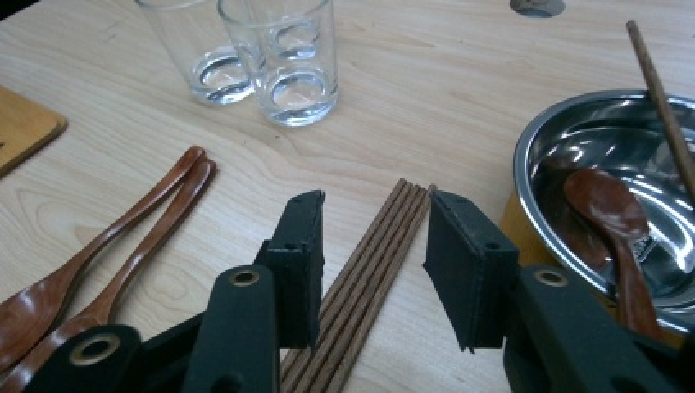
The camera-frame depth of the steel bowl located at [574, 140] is twenty centimetres.
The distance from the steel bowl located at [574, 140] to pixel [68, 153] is thirty-six centimetres.
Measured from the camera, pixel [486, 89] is twenty-eight centimetres away.
